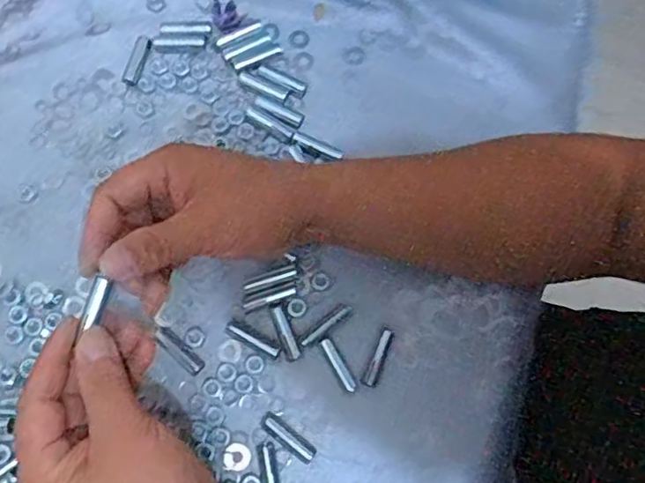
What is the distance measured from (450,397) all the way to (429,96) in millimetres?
229

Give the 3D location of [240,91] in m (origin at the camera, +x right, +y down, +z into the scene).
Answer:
(-0.063, -0.115, 0.470)

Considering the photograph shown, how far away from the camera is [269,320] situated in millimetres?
425

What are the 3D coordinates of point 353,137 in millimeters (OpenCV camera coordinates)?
(24, -80, 471)

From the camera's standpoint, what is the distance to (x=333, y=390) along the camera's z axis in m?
0.412

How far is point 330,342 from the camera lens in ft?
1.365

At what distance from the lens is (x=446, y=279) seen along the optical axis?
432 mm

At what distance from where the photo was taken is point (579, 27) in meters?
0.509

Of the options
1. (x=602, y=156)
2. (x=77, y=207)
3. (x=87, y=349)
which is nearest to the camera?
(x=87, y=349)

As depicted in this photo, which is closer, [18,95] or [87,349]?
[87,349]

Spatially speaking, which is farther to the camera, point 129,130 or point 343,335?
point 129,130

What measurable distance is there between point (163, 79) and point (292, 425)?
10.89 inches

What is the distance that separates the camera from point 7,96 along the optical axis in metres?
0.472

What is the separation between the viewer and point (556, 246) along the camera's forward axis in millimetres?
420

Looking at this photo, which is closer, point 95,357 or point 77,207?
point 95,357

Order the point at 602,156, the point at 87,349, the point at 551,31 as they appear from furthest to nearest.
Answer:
1. the point at 551,31
2. the point at 602,156
3. the point at 87,349

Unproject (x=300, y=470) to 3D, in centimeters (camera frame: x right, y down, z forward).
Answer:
(-1.4, 15.0, 40.3)

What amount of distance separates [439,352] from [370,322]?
54mm

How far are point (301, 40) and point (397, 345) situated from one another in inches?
9.82

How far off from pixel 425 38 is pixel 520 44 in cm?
7.9

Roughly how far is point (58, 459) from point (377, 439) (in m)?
0.200

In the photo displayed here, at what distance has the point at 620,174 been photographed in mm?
397

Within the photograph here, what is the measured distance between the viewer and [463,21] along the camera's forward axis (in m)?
0.491
